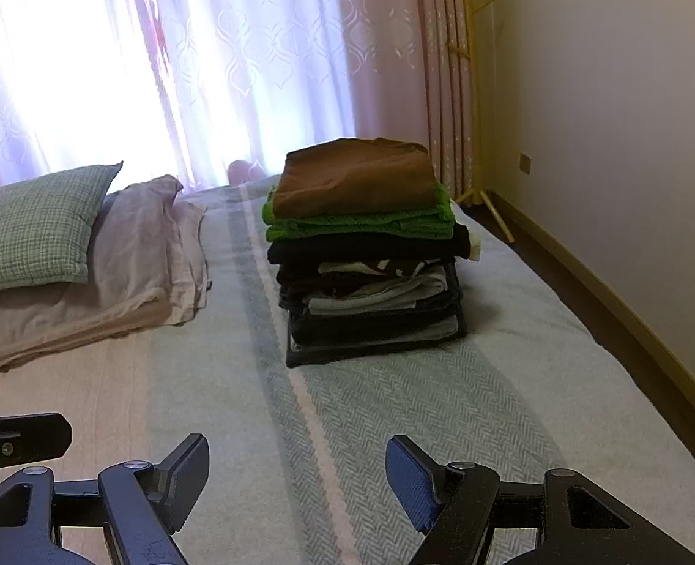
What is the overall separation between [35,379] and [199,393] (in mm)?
425

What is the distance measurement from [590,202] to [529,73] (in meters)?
0.644

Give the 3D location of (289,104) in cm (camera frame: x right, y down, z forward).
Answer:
(-23.2, -78.3, 186.8)

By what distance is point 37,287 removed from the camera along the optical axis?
853 millimetres

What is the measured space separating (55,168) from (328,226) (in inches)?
66.13

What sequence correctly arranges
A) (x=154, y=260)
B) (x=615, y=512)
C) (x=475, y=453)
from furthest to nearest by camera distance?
(x=154, y=260) → (x=475, y=453) → (x=615, y=512)

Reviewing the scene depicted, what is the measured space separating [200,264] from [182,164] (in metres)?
1.017

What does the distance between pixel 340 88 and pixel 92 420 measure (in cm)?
168.4

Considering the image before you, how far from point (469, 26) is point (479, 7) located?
16.0 cm

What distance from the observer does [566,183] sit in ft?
5.867

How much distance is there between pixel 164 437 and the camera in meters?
0.657

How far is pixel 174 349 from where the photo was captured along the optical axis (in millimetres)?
838

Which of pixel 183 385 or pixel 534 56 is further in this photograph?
pixel 534 56

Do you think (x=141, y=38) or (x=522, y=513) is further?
(x=141, y=38)

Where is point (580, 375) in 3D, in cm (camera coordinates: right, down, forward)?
(38.2, 13.9, 65.7)

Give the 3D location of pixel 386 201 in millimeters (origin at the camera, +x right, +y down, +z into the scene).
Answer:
(57, -117, 650)

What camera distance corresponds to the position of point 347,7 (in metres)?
1.697

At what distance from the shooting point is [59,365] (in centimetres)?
83.4

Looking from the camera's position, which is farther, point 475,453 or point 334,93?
point 334,93

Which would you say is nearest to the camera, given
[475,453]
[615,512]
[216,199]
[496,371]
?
[615,512]

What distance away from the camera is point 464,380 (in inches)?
27.30

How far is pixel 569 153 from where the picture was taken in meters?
1.711

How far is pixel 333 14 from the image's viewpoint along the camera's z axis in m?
1.704
